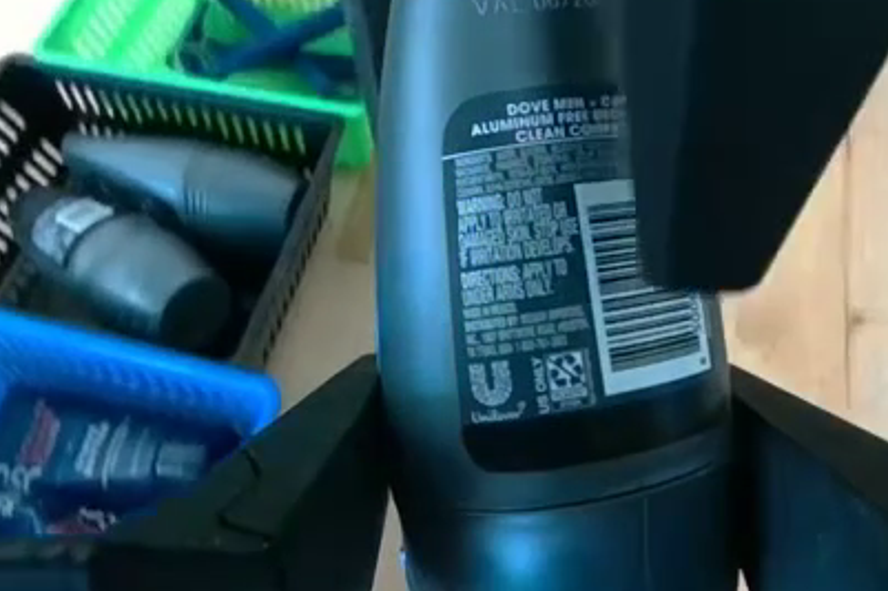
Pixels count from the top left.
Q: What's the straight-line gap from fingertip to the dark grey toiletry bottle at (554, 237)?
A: Estimated at 0.038 m.
